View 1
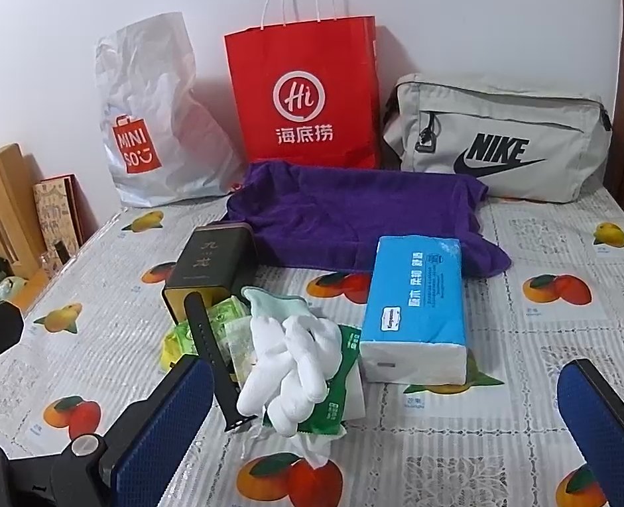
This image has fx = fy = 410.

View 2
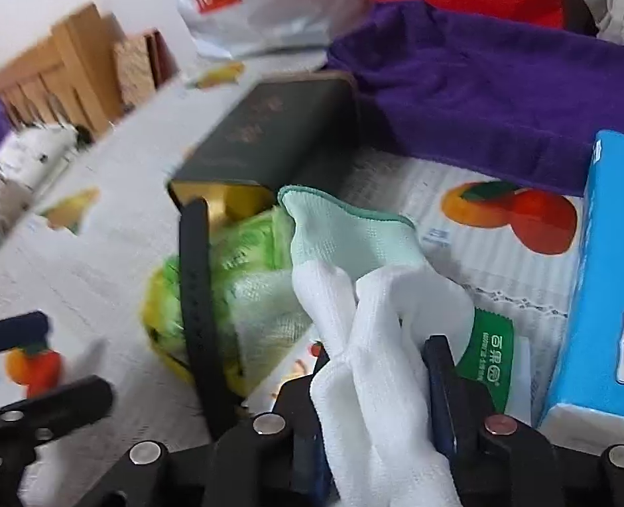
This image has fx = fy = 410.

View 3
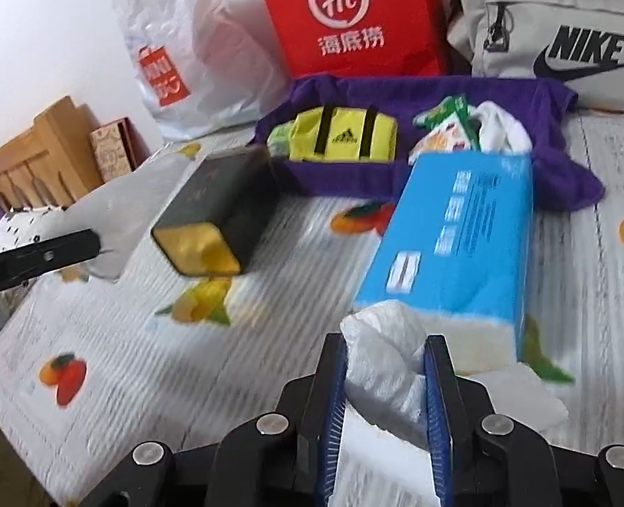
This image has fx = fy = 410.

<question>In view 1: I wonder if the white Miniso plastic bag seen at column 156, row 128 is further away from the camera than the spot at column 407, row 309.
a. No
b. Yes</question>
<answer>b</answer>
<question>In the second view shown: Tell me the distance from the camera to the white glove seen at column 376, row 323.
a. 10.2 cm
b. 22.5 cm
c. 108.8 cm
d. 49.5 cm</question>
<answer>a</answer>
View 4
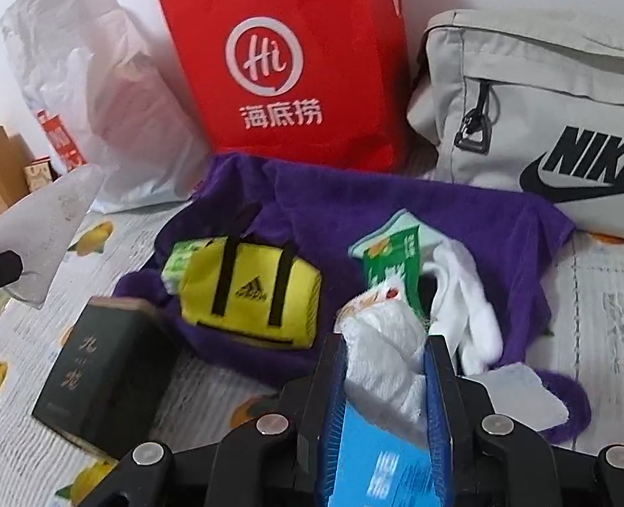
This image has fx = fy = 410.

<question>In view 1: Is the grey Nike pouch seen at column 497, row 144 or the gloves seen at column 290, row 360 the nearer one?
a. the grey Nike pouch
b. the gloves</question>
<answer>b</answer>
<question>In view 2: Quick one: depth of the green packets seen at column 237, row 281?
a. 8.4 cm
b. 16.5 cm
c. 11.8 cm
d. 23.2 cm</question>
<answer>b</answer>
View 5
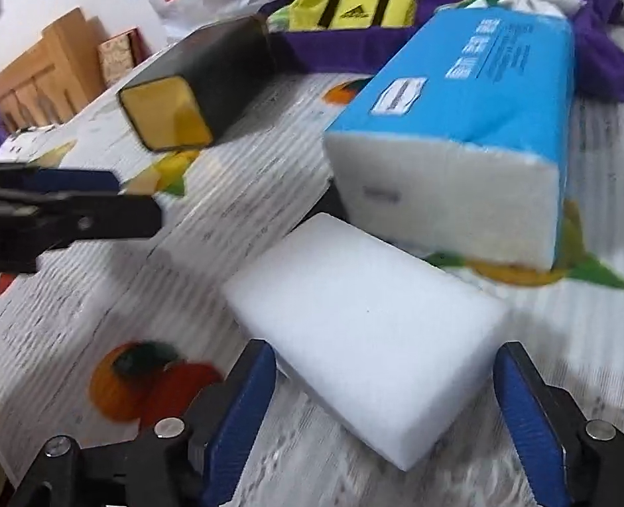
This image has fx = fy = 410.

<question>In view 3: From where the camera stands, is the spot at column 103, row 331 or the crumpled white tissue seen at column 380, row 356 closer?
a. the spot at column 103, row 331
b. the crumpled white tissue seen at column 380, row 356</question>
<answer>b</answer>
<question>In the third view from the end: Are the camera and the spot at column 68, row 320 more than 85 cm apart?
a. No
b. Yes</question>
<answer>a</answer>
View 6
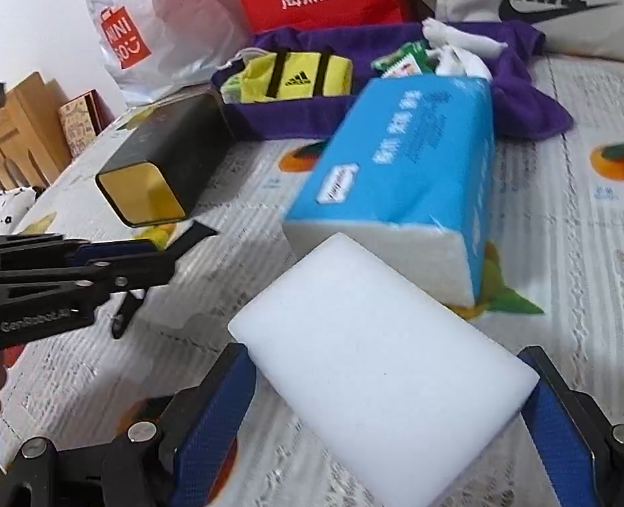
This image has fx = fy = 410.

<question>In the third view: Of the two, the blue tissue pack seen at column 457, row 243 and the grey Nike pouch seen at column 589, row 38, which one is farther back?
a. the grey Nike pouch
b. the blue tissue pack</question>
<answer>a</answer>
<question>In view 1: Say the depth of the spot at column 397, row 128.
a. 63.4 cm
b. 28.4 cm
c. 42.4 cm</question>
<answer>a</answer>
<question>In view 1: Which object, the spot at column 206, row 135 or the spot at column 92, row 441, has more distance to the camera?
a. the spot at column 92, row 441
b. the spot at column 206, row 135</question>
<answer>b</answer>
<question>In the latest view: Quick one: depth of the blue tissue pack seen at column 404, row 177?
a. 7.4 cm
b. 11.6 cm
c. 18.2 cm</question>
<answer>c</answer>
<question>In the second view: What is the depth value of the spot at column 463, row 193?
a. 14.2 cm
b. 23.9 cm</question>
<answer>b</answer>
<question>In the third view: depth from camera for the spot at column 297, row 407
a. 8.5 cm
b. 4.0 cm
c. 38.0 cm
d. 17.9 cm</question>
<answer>a</answer>
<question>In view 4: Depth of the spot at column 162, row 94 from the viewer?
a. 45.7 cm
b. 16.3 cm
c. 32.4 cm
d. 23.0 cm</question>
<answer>a</answer>
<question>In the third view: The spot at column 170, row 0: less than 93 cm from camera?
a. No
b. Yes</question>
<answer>b</answer>
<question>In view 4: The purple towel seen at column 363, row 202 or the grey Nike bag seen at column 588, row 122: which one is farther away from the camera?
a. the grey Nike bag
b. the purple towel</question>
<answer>b</answer>
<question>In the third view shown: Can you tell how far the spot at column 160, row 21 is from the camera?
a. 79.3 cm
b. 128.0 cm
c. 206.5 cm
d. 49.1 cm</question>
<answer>d</answer>
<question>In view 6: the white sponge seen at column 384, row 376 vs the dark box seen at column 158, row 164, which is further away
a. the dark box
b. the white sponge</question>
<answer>a</answer>
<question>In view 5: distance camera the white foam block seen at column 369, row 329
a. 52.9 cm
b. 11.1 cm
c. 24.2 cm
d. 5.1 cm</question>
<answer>b</answer>
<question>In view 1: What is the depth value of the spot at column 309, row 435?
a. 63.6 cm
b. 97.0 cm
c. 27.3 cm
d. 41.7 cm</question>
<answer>c</answer>
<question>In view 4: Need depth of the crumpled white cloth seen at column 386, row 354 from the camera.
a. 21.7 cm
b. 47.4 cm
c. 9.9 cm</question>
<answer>c</answer>
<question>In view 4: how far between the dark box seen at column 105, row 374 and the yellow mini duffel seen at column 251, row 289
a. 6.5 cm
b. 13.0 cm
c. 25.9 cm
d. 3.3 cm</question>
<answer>b</answer>
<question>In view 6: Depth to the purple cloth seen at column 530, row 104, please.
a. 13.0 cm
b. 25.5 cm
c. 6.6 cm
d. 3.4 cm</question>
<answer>b</answer>
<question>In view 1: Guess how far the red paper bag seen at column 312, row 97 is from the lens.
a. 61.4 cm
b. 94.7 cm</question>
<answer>a</answer>
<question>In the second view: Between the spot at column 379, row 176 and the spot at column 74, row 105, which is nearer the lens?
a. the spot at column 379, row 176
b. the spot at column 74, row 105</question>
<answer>a</answer>
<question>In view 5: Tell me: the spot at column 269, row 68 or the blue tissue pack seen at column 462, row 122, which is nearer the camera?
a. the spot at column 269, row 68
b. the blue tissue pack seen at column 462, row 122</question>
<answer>b</answer>
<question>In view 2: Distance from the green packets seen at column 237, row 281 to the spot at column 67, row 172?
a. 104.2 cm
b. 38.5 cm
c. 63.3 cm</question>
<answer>b</answer>
